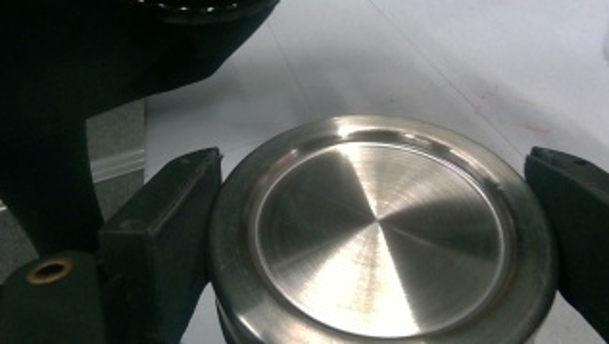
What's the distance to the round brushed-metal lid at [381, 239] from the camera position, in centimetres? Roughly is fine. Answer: ~8 cm.
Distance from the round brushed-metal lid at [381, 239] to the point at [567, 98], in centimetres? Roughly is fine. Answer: ~23 cm.
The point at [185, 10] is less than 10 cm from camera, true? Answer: No.
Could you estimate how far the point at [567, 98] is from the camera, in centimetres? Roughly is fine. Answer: ~24 cm.
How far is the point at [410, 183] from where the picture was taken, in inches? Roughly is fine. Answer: ~3 in.
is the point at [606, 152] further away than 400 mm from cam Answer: No.
